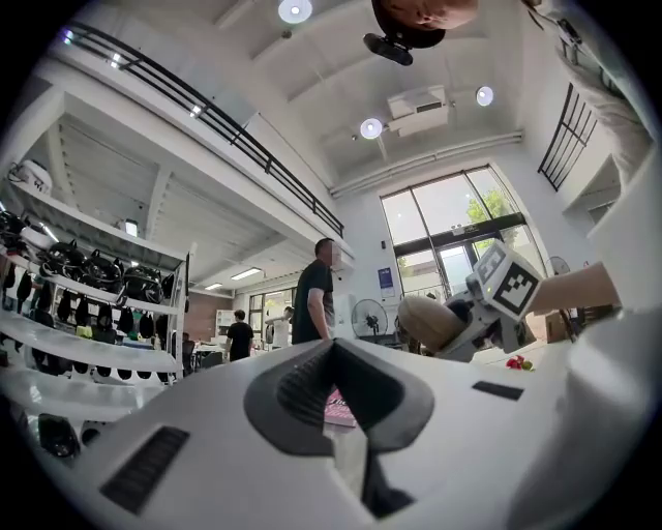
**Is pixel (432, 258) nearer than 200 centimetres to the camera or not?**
no

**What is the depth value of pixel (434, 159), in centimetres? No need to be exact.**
Pixel (434, 159) sits about 344 centimetres away.

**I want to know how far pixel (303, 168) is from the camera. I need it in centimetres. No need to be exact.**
Roughly 358 centimetres.

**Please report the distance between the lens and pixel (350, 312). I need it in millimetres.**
It's 3410 millimetres away.

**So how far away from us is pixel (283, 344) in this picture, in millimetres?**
Around 2804 millimetres.

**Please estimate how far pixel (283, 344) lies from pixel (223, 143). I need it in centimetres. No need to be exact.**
My estimate is 328 centimetres.

